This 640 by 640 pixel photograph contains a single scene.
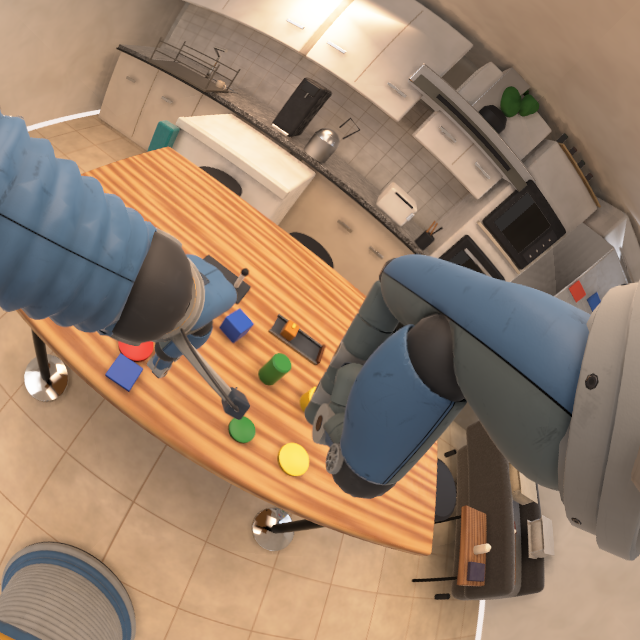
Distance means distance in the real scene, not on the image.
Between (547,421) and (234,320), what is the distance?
75.8 cm

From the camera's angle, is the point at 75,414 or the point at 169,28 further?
the point at 169,28

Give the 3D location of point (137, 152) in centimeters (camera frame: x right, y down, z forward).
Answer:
(-190.1, -174.4, 239.8)

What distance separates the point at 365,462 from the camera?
12.7cm

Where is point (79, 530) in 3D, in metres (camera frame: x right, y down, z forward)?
(-1.056, 0.925, 0.786)

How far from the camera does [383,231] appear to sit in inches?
99.55

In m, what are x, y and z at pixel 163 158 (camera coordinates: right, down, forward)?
(-0.676, -0.698, 1.051)

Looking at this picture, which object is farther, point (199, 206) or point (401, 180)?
point (401, 180)

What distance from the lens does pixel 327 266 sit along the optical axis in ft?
4.330

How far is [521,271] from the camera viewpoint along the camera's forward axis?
7.755 ft

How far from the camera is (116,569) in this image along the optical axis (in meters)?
0.780

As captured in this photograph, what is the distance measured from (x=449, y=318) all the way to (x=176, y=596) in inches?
64.44

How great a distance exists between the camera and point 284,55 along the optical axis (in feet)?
7.271

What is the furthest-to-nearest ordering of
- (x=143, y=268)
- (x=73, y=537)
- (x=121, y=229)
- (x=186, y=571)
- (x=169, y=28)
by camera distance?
(x=169, y=28)
(x=186, y=571)
(x=73, y=537)
(x=143, y=268)
(x=121, y=229)

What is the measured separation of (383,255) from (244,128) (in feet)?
5.430

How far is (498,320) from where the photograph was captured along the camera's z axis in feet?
0.277

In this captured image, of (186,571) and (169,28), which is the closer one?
(186,571)

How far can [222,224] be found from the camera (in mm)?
1043

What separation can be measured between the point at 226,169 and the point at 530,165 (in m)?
2.354

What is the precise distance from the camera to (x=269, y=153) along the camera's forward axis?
6.599 ft

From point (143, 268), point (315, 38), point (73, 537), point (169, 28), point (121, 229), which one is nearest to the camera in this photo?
point (121, 229)

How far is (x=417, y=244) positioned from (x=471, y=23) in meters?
2.005

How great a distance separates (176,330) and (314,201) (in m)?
2.493
